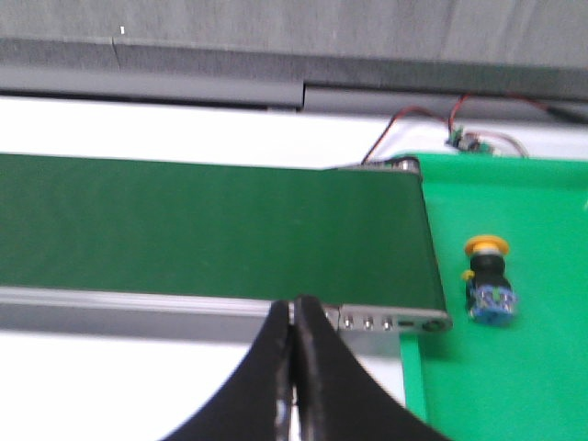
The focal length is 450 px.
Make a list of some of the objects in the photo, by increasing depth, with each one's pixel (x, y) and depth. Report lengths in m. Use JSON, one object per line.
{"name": "green mat", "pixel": [525, 380], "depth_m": 0.343}
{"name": "green electrical connector", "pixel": [460, 141], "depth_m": 0.527}

